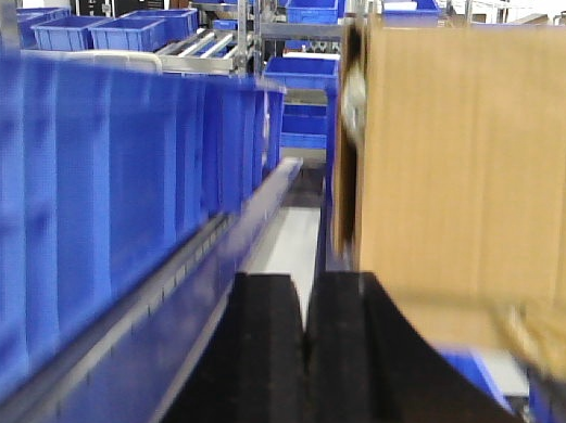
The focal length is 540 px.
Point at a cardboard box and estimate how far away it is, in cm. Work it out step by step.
Position in the image: (494, 189)
Endpoints: (489, 345), (500, 27)
Span in the image = sqrt((500 - 489)^2 + (345 - 27)^2) = 318 px
True span: about 17.3 cm
Depth = focal length * true span / span in the image = 540 * 17.3 / 318 = 29.4 cm
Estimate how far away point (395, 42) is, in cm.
28.9
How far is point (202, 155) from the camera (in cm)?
58.7
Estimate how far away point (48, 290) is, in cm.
27.4
